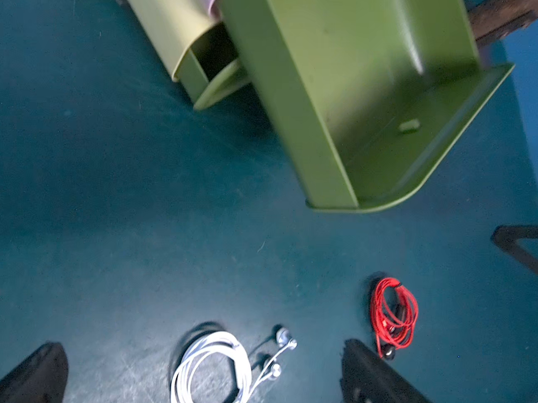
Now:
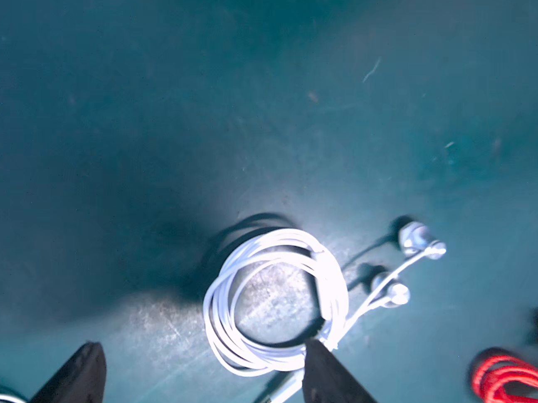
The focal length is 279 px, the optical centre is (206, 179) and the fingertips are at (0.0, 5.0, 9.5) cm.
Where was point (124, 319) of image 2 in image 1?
[120, 393]
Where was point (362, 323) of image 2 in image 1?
[259, 391]
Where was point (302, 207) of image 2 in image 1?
[228, 318]
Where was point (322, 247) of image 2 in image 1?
[238, 342]
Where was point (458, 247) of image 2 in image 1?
[304, 342]
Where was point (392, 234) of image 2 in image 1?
[273, 335]
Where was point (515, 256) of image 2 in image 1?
[331, 348]
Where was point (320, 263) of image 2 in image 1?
[237, 352]
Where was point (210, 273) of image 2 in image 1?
[176, 360]
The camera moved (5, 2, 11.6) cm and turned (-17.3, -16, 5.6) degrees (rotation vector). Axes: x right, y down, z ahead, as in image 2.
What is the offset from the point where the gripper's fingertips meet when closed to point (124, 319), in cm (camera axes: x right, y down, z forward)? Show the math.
In image 1: (120, 393)
Lens distortion: small
With the camera's turn undone = (120, 393) rotated by (17.3, 16, -5.6) degrees = (221, 279)
Shift in x = 221 − 124 = 97 px
Pixels from centre = 221 − 206 = 15 px
Depth = (focal length × move right − pixels from centre × move ahead) / shift = (279 × 5 − 15 × 11.6) / 97 = (1395 − 174) / 97 = 1221 / 97 = 12.6 cm
Right of the camera ≈ -3.7 cm
Down from the camera ≈ 6.0 cm
Offset = (right, down, depth) − fingertips = (-3.7, 6.0, 12.6) − (0.0, 5.0, 9.5) = (-3.7, 1.0, 3.1) cm
Between the fingers? no
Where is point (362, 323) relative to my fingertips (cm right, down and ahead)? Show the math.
In image 1: (259, 391)
Lens distortion: small, but non-square pixels can throw off triangulation
Depth by eye ≈ 14.0 cm
Right of the camera ≈ 7.9 cm
Down from the camera ≈ 6.8 cm
Offset = (right, down, depth) − fingertips = (7.9, 6.8, 14.0) − (0.0, 5.0, 9.5) = (7.9, 1.8, 4.5) cm
Between the fingers? no
